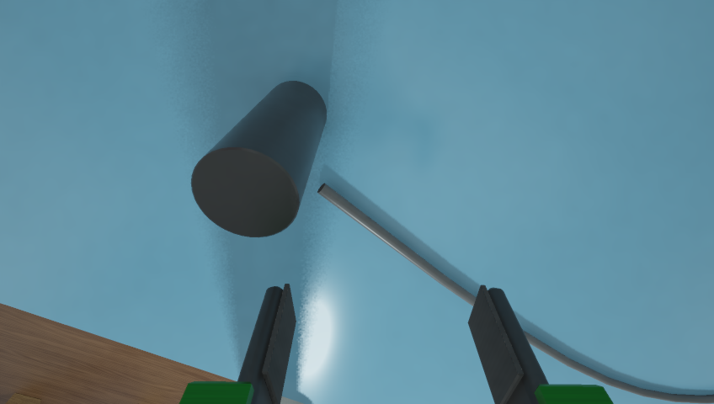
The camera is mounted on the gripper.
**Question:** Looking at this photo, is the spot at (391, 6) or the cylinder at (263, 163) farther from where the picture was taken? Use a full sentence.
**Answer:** Comparing the cylinder at (263, 163) and the spot at (391, 6), the more distant object is the spot at (391, 6).

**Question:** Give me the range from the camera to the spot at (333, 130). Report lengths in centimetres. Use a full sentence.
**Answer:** The distance from the camera to the spot at (333, 130) is 15.2 cm.

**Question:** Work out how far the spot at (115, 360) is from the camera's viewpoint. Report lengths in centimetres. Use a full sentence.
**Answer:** The depth at the spot at (115, 360) is 174.7 cm.

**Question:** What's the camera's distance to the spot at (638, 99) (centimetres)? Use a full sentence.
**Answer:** From the lens, the spot at (638, 99) is about 14.1 cm away.

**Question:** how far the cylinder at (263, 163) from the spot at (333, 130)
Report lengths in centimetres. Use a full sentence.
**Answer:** The 3D distance between the cylinder at (263, 163) and the spot at (333, 130) comes to 8.0 cm.

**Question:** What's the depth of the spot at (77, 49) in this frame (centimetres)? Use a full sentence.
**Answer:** The spot at (77, 49) appears at a camera distance of 13.3 cm.

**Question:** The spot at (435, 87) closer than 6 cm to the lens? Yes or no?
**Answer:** No.

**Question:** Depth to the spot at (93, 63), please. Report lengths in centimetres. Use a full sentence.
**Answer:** The spot at (93, 63) lies at roughly 13.6 cm from the camera.

